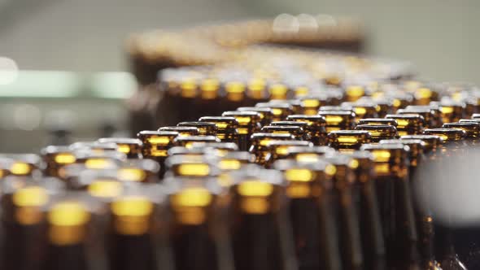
Prompt: Work out how far the brown glass bottle at 308,153 is from the camera's viewpoint. Reply in plain English.
Response: 31.9 inches, roughly.

